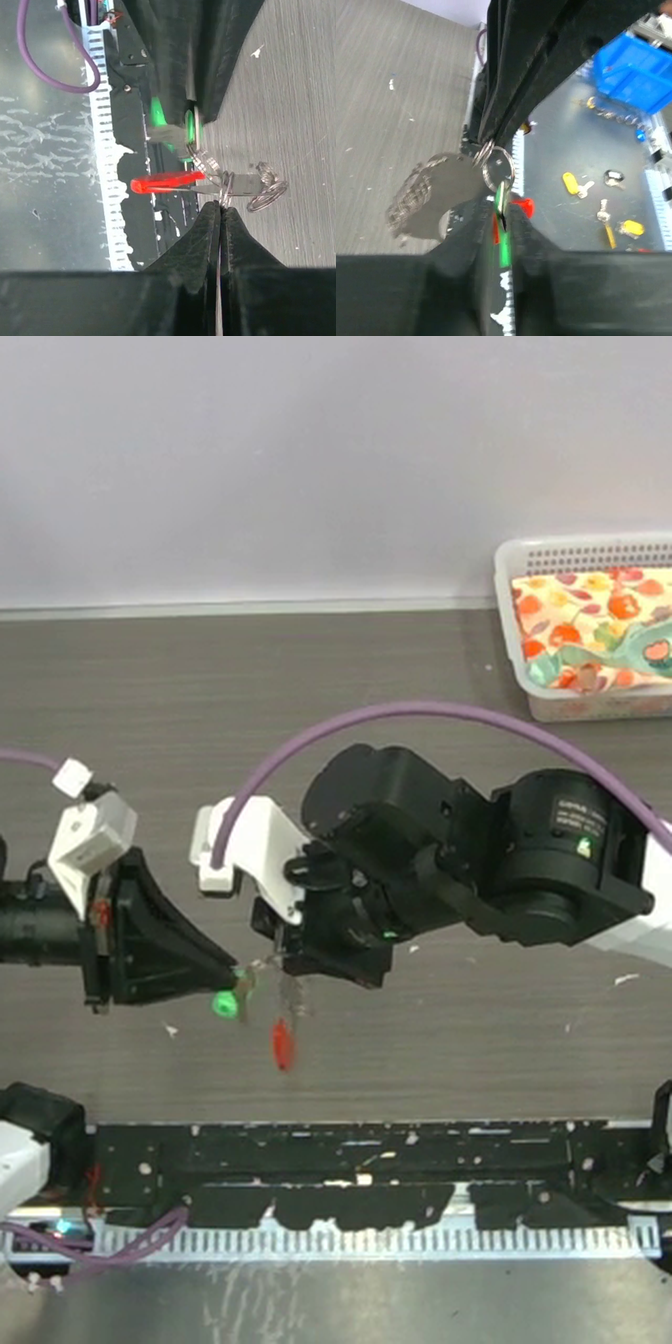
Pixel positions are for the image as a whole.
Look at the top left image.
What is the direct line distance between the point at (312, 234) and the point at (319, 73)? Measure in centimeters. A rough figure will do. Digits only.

22

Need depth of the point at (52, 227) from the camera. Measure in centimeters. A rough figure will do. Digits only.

50

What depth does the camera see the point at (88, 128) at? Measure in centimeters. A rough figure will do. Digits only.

48

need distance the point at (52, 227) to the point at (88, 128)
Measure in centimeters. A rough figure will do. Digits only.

14

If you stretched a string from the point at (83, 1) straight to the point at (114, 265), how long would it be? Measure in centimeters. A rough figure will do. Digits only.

36

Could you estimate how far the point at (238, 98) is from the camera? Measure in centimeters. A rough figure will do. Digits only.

45

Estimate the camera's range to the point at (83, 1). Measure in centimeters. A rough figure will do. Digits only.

48

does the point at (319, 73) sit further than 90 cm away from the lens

no

